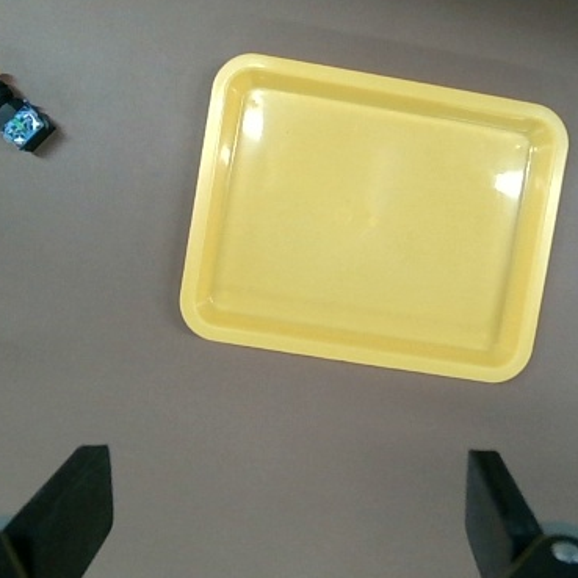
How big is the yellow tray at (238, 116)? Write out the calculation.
Real size ≈ 33.8 cm
Opposite edges: (195, 190), (550, 251)
Apparent size = √((550 − 195)² + (251 − 190)²) = 360 px
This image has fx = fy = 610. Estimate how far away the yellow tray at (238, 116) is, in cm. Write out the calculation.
Depth = focal length × real size / apparent size = 610 × 33.8 / 360 = 57.3 cm
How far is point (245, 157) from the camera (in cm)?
57.8
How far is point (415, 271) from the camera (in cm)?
59.1
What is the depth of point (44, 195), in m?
0.574
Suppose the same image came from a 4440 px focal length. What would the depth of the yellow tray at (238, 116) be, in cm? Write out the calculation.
Depth = focal length × real size / apparent size = 4440 × 33.8 / 360 = 416.9 cm
